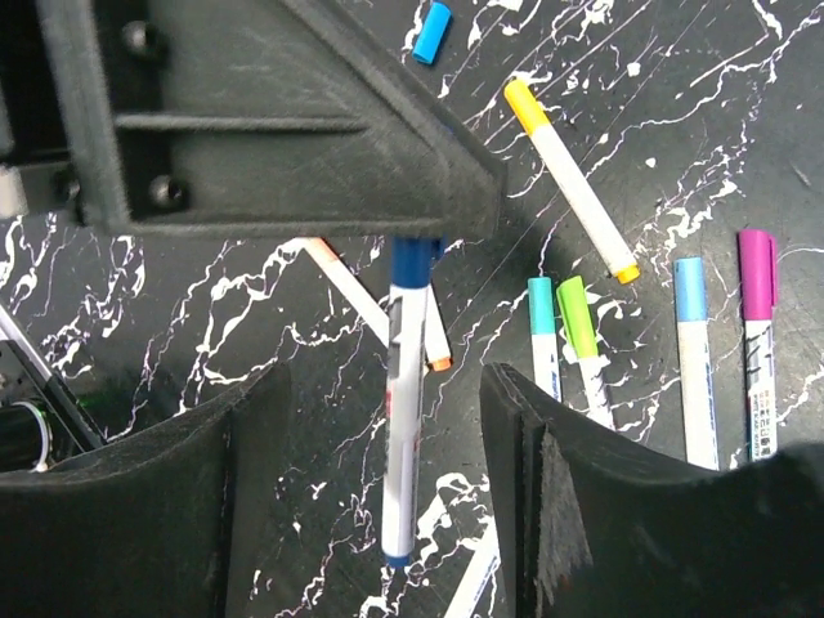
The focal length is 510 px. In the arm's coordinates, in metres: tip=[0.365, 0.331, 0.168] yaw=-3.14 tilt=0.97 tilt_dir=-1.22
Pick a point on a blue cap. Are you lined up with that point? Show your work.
Blue cap: at (690, 292)
Where the gripper would land, going straight down: (511, 346)
Gap right in the picture ≈ 0.089 m
Gap up in the picture ≈ 0.028 m
Picture right, in the arm's axes = (cos(yaw), sin(yaw)) = (cos(-3.14), sin(-3.14)) = (-1.000, -0.002)
Picture up, in the arm's axes = (-sin(yaw), cos(yaw)) = (0.002, -1.000)
Move = gap right * picture right + gap up * picture up = 0.089 * (-1.000, -0.002) + 0.028 * (0.002, -1.000) = (-0.089, -0.028) m
Goal = tip + move = (0.365, 0.331) + (-0.089, -0.028) = (0.276, 0.303) m
Length of the move = sqrt((-0.089)^2 + (-0.028)^2) = 0.093 m
Lined up (within 0.02 m)? 0.093 >= 0.02, so no
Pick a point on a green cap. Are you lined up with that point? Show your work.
Green cap: at (576, 316)
Where the gripper would land, going straight down: (511, 346)
Gap right in the picture ≈ 0.036 m
Gap up in the picture ≈ 0.017 m
Picture right, in the arm's axes = (cos(yaw), sin(yaw)) = (cos(-3.14), sin(-3.14)) = (-1.000, -0.002)
Picture up, in the arm's axes = (-sin(yaw), cos(yaw)) = (0.002, -1.000)
Move = gap right * picture right + gap up * picture up = 0.036 * (-1.000, -0.002) + 0.017 * (0.002, -1.000) = (-0.036, -0.017) m
Goal = tip + move = (0.365, 0.331) + (-0.036, -0.017) = (0.329, 0.314) m
Length of the move = sqrt((-0.036)^2 + (-0.017)^2) = 0.040 m
Lined up (within 0.02 m)? 0.040 >= 0.02, so no
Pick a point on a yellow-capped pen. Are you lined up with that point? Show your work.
Yellow-capped pen: at (559, 161)
Where the gripper would land, going straight down: (511, 346)
Gap right in the picture ≈ 0.028 m
Gap up in the picture ≈ 0.097 m
Picture right, in the arm's axes = (cos(yaw), sin(yaw)) = (cos(-3.14), sin(-3.14)) = (-1.000, -0.002)
Picture up, in the arm's axes = (-sin(yaw), cos(yaw)) = (0.002, -1.000)
Move = gap right * picture right + gap up * picture up = 0.028 * (-1.000, -0.002) + 0.097 * (0.002, -1.000) = (-0.028, -0.097) m
Goal = tip + move = (0.365, 0.331) + (-0.028, -0.097) = (0.337, 0.234) m
Length of the move = sqrt((-0.028)^2 + (-0.097)^2) = 0.101 m
Lined up (within 0.02 m)? 0.101 >= 0.02, so no
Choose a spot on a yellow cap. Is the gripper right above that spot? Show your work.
Yellow cap: at (522, 102)
Where the gripper would land, going straight down: (511, 346)
Gap right in the picture ≈ 0.009 m
Gap up in the picture ≈ 0.131 m
Picture right, in the arm's axes = (cos(yaw), sin(yaw)) = (cos(-3.14), sin(-3.14)) = (-1.000, -0.002)
Picture up, in the arm's axes = (-sin(yaw), cos(yaw)) = (0.002, -1.000)
Move = gap right * picture right + gap up * picture up = 0.009 * (-1.000, -0.002) + 0.131 * (0.002, -1.000) = (-0.009, -0.131) m
Goal = tip + move = (0.365, 0.331) + (-0.009, -0.131) = (0.356, 0.200) m
Length of the move = sqrt((-0.009)^2 + (-0.131)^2) = 0.131 m
Lined up (within 0.02 m)? 0.131 >= 0.02, so no
